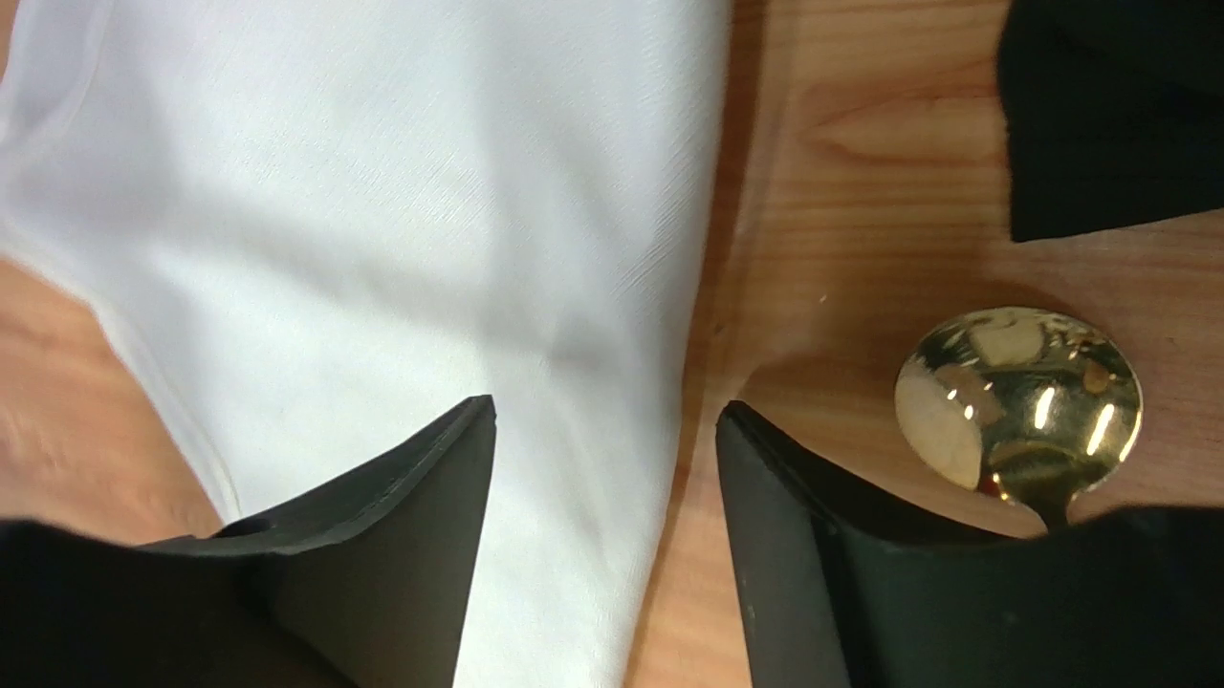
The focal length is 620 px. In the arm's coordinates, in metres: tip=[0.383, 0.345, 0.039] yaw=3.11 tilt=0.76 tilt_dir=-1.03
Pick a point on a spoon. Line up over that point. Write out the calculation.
Spoon: pixel (1017, 399)
Where the gripper would land: (636, 388)
Gap right in the picture ≈ 0.084 m
Gap up in the picture ≈ 0.015 m
Picture right, in the arm's axes = (cos(yaw), sin(yaw)) = (cos(3.11), sin(3.11)) = (-1.000, 0.032)
Picture up, in the arm's axes = (-sin(yaw), cos(yaw)) = (-0.032, -1.000)
Move = gap right × picture right + gap up × picture up = 0.084 × (-1.000, 0.032) + 0.015 × (-0.032, -1.000) = (-0.084, -0.012) m
Goal = tip + move = (0.383, 0.345) + (-0.084, -0.012) = (0.299, 0.333) m
Distance to move = √((-0.084)² + (-0.012)²) = 0.085 m
Lined up to begin with (within 0.02 m)? 0.085 ≥ 0.02, so no
